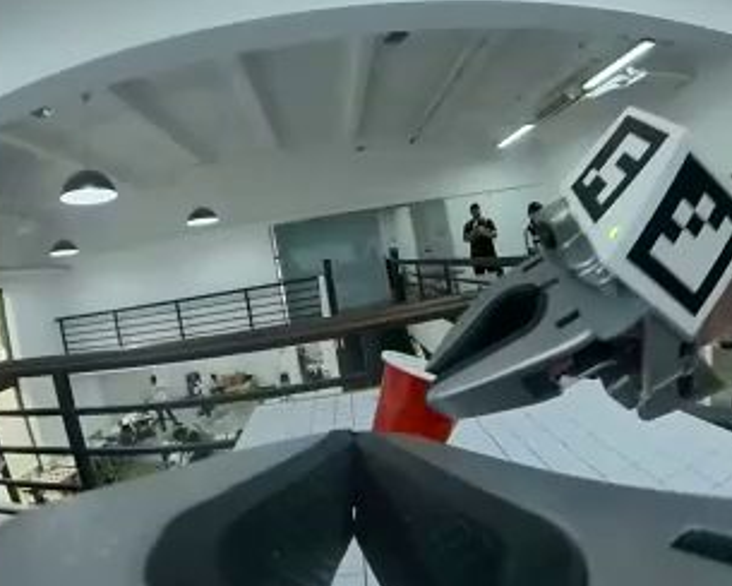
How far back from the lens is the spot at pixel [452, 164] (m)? Around 6.69 m.
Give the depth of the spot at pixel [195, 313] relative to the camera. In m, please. Around 6.48 m.
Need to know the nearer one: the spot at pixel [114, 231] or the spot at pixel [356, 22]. The spot at pixel [356, 22].
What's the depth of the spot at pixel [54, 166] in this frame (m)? Around 3.97 m.
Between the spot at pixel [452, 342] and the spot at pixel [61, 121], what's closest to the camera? The spot at pixel [452, 342].
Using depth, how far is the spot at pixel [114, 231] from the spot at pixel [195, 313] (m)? Around 2.19 m.
